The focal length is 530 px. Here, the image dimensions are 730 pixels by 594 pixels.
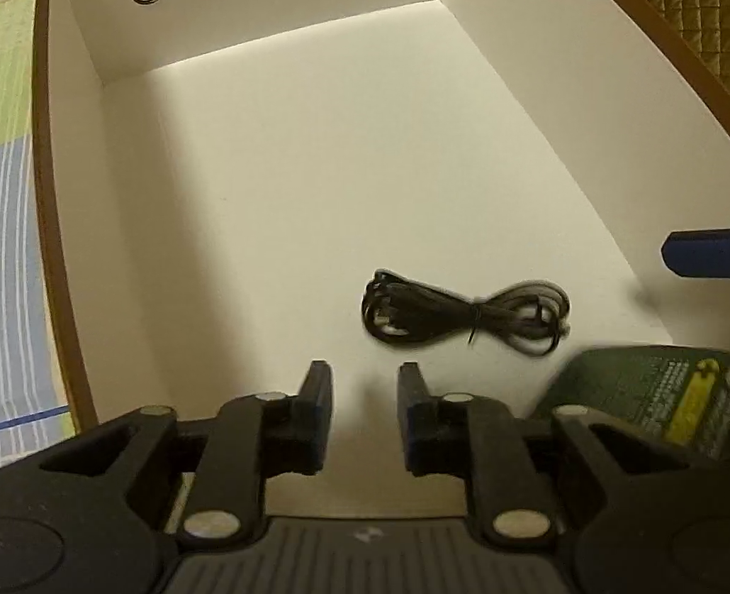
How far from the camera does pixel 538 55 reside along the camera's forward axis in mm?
263

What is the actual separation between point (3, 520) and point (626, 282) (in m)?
0.28

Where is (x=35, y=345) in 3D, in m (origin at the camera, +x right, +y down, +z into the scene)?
(-0.161, 0.028, 0.223)

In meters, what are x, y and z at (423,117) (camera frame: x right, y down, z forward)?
(0.033, -0.102, 0.288)

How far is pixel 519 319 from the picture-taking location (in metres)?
0.24

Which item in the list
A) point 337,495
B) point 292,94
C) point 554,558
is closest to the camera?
point 554,558

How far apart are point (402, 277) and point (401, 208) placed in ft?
0.13

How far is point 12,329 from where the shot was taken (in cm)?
22.4

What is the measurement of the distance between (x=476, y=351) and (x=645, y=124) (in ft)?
0.44

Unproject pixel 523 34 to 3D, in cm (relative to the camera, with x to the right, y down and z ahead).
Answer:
(9.2, -14.9, 26.7)

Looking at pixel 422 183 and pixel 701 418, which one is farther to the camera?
pixel 422 183

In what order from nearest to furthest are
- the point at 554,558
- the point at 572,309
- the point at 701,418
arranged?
the point at 554,558 → the point at 701,418 → the point at 572,309

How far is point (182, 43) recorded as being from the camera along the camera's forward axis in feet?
0.91

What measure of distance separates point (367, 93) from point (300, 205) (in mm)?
86

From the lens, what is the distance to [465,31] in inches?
12.52

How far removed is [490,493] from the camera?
0.230ft

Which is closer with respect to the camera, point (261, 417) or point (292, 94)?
point (261, 417)

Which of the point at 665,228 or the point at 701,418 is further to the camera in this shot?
the point at 665,228

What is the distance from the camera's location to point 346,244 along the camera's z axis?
25.5 cm

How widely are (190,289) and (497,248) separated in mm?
152

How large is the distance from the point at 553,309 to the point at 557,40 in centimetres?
14.1

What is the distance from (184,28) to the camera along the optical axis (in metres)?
0.27

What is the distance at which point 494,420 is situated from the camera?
94 millimetres
